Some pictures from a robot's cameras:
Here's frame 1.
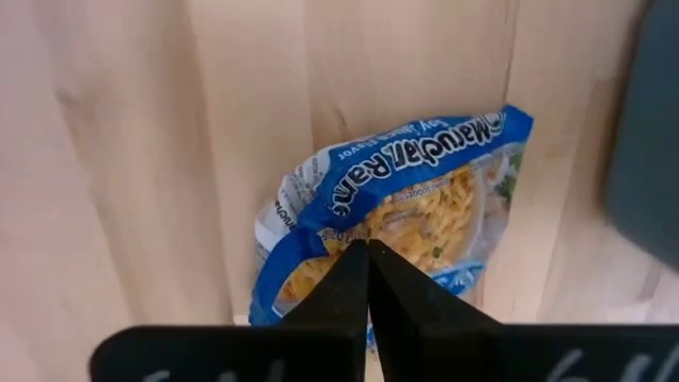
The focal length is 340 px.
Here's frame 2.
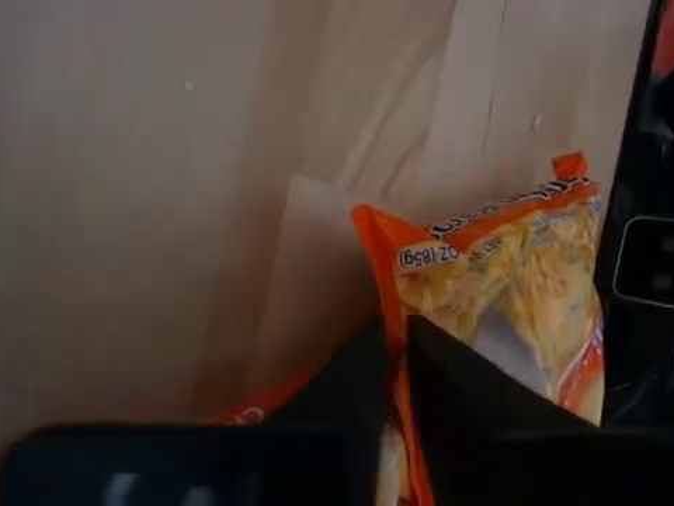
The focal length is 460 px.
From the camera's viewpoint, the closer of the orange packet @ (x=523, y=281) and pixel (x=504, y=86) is the orange packet @ (x=523, y=281).
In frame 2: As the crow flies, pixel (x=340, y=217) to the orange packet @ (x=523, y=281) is 0.050 metres.
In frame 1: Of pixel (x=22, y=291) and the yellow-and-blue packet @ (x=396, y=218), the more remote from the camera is pixel (x=22, y=291).
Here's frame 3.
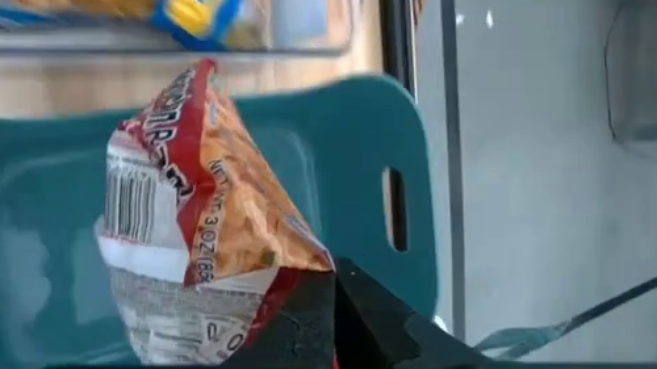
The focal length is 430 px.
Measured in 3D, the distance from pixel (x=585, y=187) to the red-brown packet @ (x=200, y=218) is 2.674 metres.
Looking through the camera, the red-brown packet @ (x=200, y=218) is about 0.102 metres away.
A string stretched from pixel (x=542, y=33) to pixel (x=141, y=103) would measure 2.191 metres.
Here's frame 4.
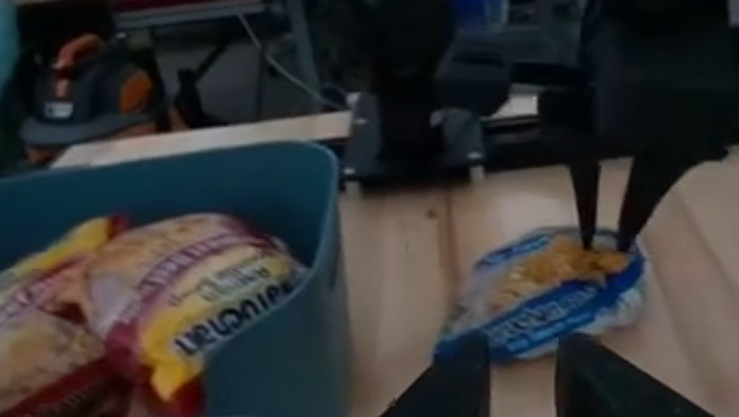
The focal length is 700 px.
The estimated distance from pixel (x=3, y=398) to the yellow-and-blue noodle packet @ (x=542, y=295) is 0.272 metres.
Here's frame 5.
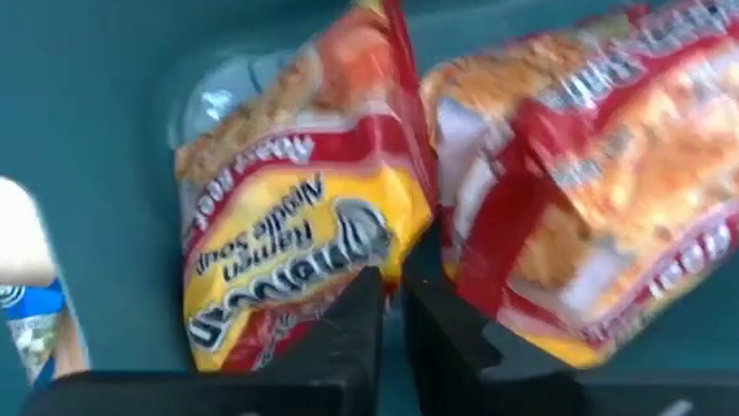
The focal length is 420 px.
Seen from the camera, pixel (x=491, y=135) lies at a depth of 0.112 metres.
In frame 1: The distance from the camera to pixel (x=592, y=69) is 0.163 metres.
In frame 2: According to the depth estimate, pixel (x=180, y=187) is 0.094 metres from the camera.
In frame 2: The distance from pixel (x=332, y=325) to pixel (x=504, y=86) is 0.107 metres.
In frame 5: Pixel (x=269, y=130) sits 0.138 metres from the camera.
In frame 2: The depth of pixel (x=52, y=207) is 0.081 metres.
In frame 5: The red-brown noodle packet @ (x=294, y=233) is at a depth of 0.126 metres.
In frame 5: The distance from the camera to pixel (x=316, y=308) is 0.125 metres.
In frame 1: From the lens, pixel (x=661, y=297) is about 0.235 metres away.
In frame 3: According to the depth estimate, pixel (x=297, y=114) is 0.308 metres from the camera.
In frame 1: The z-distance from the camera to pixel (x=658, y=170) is 0.151 metres.
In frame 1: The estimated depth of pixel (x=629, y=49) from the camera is 0.161 metres.
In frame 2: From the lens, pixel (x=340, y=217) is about 0.122 metres away.
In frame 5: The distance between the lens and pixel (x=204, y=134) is 0.159 metres.
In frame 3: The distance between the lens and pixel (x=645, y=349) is 2.929 metres.
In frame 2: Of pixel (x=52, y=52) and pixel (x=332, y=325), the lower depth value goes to pixel (x=52, y=52).
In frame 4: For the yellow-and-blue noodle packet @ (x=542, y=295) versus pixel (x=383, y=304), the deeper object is pixel (x=383, y=304).
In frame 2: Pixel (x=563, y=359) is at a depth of 0.121 metres.
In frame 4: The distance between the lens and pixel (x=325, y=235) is 0.321 metres.
